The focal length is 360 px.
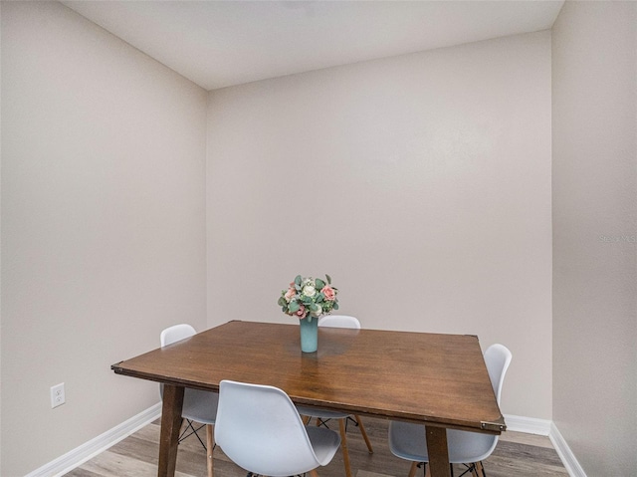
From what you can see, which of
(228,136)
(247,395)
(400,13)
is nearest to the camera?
(247,395)

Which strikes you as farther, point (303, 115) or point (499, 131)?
point (303, 115)

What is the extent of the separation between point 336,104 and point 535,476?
2.76 m

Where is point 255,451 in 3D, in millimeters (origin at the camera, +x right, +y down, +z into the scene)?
(-221, 745, 1243)

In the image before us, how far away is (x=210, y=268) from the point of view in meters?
3.31

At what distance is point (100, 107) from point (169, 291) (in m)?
1.42

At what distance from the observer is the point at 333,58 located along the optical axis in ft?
8.99

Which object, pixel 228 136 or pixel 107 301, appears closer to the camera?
pixel 107 301

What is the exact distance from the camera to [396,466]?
79.4 inches

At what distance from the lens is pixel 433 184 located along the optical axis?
2.60 m

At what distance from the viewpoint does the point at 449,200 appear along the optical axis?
2.57 metres

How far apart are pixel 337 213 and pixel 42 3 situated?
86.9 inches

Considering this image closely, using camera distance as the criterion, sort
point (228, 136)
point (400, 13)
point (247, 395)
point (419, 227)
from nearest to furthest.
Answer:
point (247, 395), point (400, 13), point (419, 227), point (228, 136)

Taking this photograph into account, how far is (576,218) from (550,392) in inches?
47.7

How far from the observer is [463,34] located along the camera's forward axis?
2.41 meters

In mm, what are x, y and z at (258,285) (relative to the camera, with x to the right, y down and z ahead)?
(-534, 415, 3150)

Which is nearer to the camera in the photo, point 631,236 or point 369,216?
point 631,236

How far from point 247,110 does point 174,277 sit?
1.59 metres

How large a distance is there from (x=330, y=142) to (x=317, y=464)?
227cm

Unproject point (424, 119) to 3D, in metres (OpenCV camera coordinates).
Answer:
(0.79, -0.88, 2.63)

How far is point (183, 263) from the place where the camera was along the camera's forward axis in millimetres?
3035

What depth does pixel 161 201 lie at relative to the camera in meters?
2.80

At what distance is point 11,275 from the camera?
1826 mm
